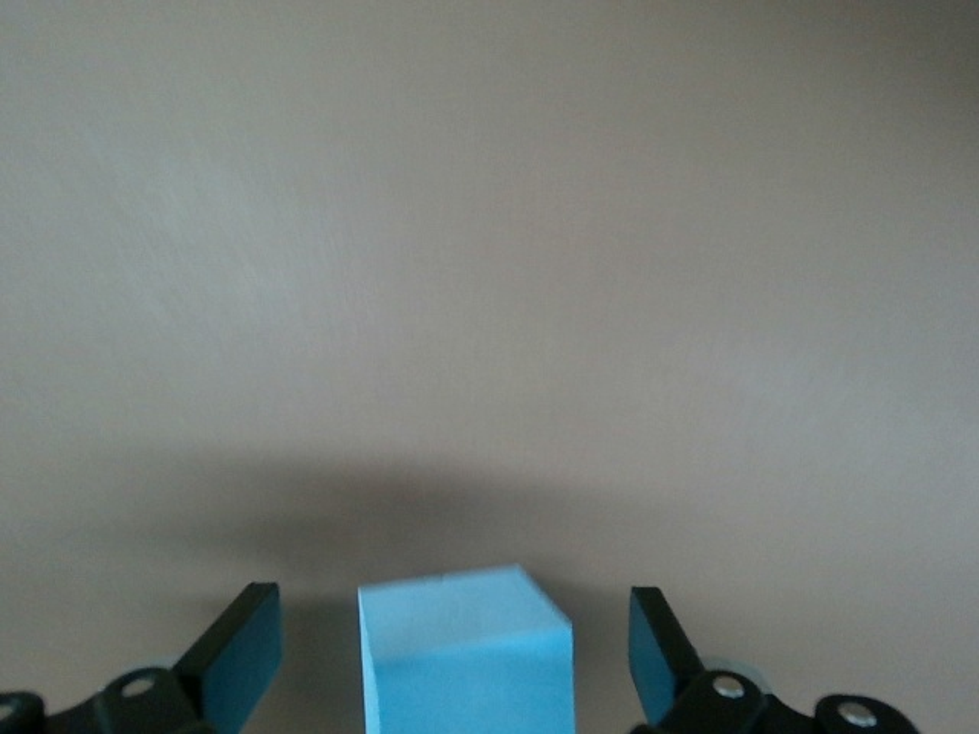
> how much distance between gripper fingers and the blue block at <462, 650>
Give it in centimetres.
1.4 cm away.
